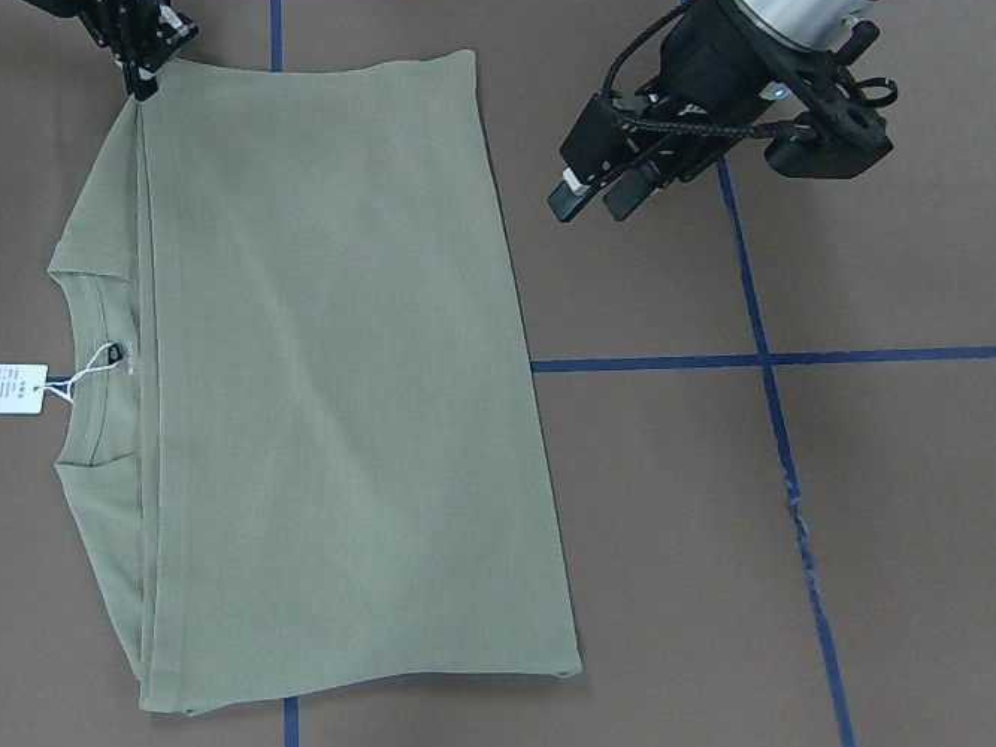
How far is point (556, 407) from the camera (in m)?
0.836
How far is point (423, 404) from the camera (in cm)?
82.1
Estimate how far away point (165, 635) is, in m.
0.735
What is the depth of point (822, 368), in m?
0.855
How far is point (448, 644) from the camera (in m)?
0.729
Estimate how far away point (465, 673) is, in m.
0.735
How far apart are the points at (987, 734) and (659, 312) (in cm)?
38.0
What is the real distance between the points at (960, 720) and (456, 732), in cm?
37.0
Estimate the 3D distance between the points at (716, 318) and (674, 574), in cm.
21.8
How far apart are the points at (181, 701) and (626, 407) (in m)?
0.407
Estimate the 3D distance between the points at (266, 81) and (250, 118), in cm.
4.3
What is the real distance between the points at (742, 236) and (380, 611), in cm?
45.4
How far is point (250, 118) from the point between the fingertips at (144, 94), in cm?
9.4
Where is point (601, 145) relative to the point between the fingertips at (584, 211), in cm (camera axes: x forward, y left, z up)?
-9.2, 1.1, 3.7
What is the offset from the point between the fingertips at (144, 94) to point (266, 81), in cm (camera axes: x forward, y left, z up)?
3.4, -10.4, 1.7
